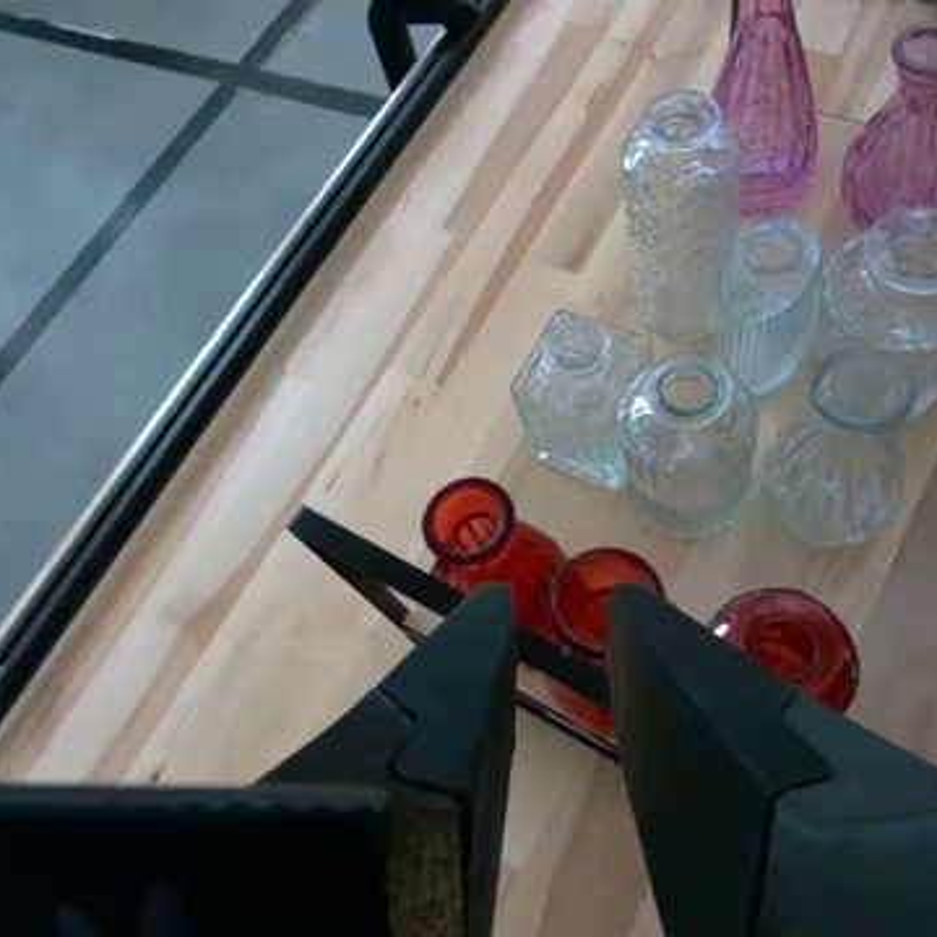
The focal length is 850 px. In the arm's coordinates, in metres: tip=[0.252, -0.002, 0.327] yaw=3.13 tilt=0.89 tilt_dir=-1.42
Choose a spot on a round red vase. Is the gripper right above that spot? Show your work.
Round red vase: at (573, 620)
Going straight down, the gripper lands at: (661, 866)
Error right in the picture ≈ -0.021 m
Error up in the picture ≈ 0.073 m
Picture right, in the arm's axes = (cos(yaw), sin(yaw)) = (cos(3.13), sin(3.13)) = (-1.000, 0.012)
Picture up, in the arm's axes = (-sin(yaw), cos(yaw)) = (-0.012, -1.000)
Move = error right × picture right + error up × picture up = -0.021 × (-1.000, 0.012) + 0.073 × (-0.012, -1.000) = (0.020, -0.073) m
Goal = tip + move = (0.252, -0.002) + (0.020, -0.073) = (0.272, -0.075) m
Length of the move = √(0.020² + (-0.073)²) = 0.076 m
Lined up (within 0.02 m)? 0.076 ≥ 0.02, so no
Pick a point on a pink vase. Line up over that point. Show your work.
Pink vase: at (901, 165)
Going straight down, the gripper lands at: (661, 866)
Error right in the picture ≈ 0.156 m
Error up in the picture ≈ 0.311 m
Picture right, in the arm's axes = (cos(yaw), sin(yaw)) = (cos(3.13), sin(3.13)) = (-1.000, 0.012)
Picture up, in the arm's axes = (-sin(yaw), cos(yaw)) = (-0.012, -1.000)
Move = error right × picture right + error up × picture up = 0.156 × (-1.000, 0.012) + 0.311 × (-0.012, -1.000) = (-0.160, -0.309) m
Goal = tip + move = (0.252, -0.002) + (-0.160, -0.309) = (0.092, -0.311) m
Length of the move = √((-0.160)² + (-0.309)²) = 0.348 m
Lined up already (within 0.02 m)? 0.348 ≥ 0.02, so no
